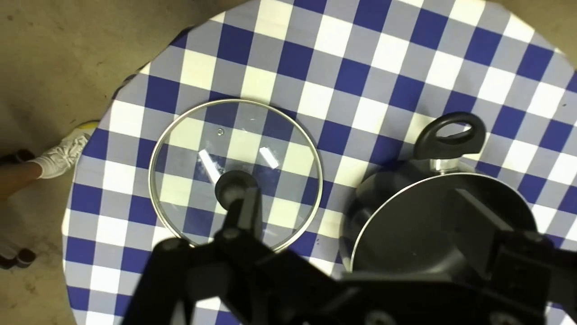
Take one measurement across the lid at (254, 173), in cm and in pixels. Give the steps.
Physical span ≈ 24.5 cm
Edge pixels: (149, 168), (321, 177)
Span in the image = sqrt((321 - 149)^2 + (177 - 168)^2) = 172 px
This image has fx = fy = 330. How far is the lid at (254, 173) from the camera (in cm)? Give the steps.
Distance = focal length * physical span / span in the image = 330 * 24.5 / 172 = 47.0 cm
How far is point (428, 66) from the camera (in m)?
0.45
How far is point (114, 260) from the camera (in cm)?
50.7
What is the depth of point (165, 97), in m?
0.44
